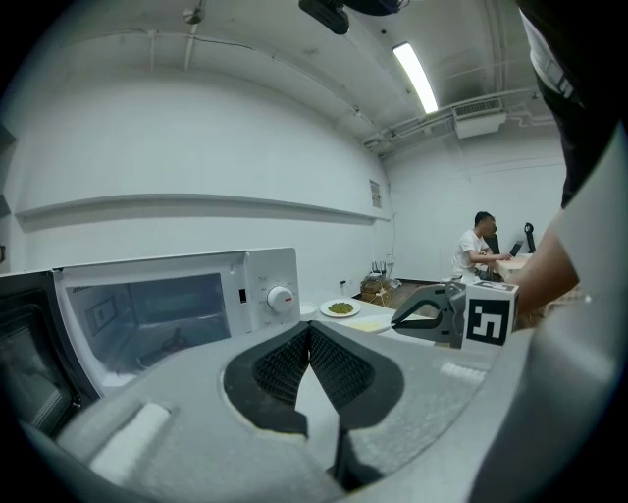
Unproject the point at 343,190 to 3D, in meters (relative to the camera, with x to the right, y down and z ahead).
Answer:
(0.490, -0.901, 2.123)

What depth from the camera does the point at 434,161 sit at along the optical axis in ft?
7.561

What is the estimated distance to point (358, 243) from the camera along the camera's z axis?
252.1 cm

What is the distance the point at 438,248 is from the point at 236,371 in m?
3.538

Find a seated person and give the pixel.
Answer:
(482, 250)

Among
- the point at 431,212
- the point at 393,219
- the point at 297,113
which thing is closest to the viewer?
the point at 297,113

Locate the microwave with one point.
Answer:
[176, 310]

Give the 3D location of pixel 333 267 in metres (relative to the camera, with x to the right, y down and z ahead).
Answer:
(0.314, 0.258, 2.117)

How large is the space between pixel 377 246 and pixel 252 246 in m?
2.429

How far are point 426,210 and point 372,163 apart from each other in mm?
1509

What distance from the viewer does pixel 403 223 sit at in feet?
9.770

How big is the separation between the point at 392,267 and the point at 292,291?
356.3cm

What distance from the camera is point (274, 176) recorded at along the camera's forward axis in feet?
4.654

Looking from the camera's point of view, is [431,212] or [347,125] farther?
[431,212]

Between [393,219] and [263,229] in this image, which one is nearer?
[263,229]

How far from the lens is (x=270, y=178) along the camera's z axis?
1.395m

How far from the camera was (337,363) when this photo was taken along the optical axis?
71 mm

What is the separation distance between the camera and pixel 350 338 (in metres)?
0.076

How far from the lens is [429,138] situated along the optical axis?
88.71 inches
